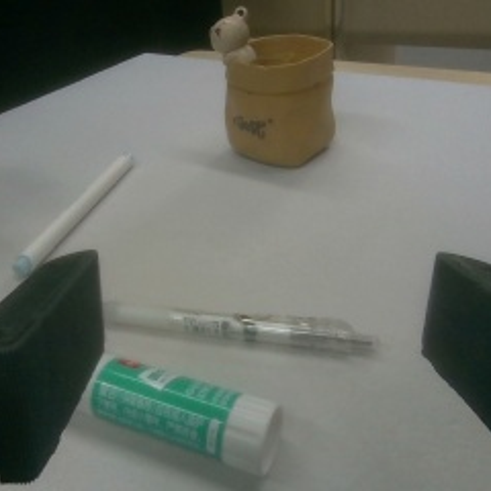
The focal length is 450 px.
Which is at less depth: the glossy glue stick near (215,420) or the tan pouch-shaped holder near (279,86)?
That's the glossy glue stick.
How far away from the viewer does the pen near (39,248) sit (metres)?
0.283 m from the camera.
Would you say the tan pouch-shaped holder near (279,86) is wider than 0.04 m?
yes
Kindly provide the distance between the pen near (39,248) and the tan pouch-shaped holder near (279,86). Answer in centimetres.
Close to 18.9 cm.
